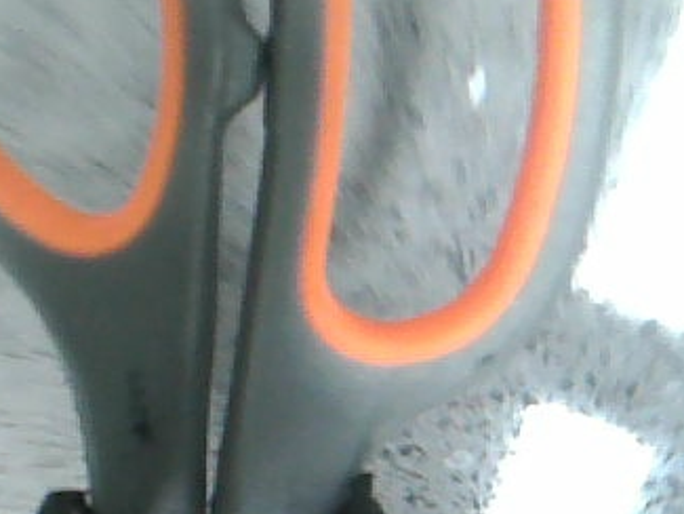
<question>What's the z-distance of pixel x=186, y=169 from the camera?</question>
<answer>0.099 m</answer>
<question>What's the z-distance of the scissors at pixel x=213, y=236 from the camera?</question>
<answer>0.103 m</answer>
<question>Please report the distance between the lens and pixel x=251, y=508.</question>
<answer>0.108 m</answer>
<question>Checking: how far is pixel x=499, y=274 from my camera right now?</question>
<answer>0.114 m</answer>
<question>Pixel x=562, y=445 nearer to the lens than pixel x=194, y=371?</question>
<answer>Nope</answer>
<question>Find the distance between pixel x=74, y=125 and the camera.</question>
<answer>0.179 m</answer>
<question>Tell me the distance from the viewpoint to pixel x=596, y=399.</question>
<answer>0.182 m</answer>
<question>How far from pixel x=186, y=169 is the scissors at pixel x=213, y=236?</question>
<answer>0.008 m</answer>
